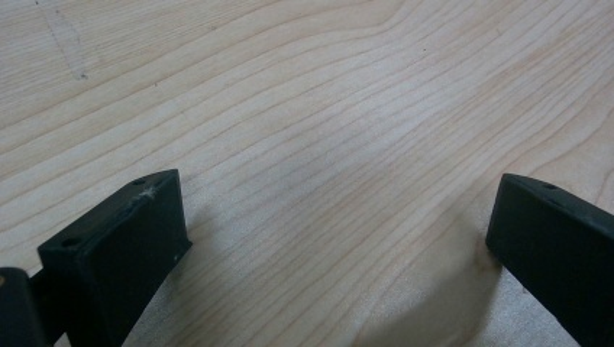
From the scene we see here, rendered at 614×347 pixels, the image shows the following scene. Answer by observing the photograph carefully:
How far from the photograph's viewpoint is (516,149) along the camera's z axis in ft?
0.443

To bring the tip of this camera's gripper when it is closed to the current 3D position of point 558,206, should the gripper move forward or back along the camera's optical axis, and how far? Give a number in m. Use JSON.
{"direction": "back", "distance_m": 0.042}

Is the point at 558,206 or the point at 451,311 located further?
the point at 451,311

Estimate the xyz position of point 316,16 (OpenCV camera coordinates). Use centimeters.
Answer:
(0.5, -7.8, 15.4)

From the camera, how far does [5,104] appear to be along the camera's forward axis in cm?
13.0

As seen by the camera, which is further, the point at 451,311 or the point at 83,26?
the point at 83,26

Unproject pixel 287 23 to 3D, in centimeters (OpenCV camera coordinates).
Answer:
(-1.0, -7.3, 15.2)

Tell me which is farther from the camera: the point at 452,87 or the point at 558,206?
the point at 452,87

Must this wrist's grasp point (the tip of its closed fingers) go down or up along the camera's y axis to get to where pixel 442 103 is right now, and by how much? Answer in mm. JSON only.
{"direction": "up", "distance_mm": 39}

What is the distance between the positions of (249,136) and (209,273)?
55 millimetres

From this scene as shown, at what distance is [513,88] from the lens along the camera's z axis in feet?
0.480

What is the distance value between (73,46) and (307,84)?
11.1cm

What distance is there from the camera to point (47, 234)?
11.0 centimetres

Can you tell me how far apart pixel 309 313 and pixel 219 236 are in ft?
0.138

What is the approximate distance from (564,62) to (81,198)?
0.732ft

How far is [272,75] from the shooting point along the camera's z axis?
14.1 centimetres

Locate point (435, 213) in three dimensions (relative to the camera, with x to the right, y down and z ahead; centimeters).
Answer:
(5.0, 1.5, 12.2)

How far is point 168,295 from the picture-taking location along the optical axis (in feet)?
0.307

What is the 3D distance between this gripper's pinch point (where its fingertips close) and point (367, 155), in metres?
0.026

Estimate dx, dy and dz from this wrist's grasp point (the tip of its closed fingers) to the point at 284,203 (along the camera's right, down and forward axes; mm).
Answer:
(-18, 4, 7)

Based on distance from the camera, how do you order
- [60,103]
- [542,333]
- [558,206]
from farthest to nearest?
[60,103] > [542,333] > [558,206]

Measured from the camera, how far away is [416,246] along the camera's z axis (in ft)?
0.384

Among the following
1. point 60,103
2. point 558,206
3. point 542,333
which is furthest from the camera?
point 60,103

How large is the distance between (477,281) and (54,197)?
159mm

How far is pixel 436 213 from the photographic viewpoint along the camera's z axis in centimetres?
12.2

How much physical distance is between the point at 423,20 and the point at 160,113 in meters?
0.131

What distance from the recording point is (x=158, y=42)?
0.147 meters
